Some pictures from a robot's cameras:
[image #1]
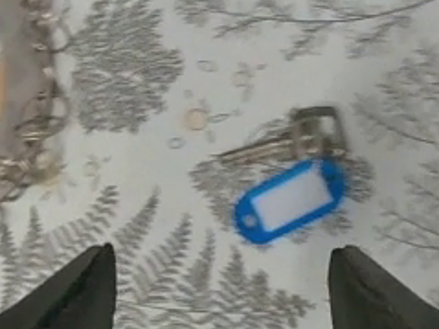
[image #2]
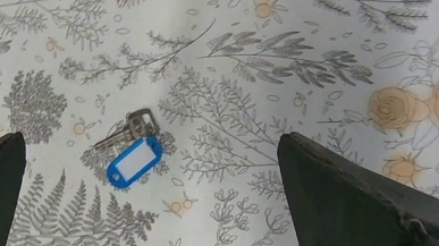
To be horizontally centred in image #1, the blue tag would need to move left.
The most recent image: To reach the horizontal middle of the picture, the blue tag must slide right.
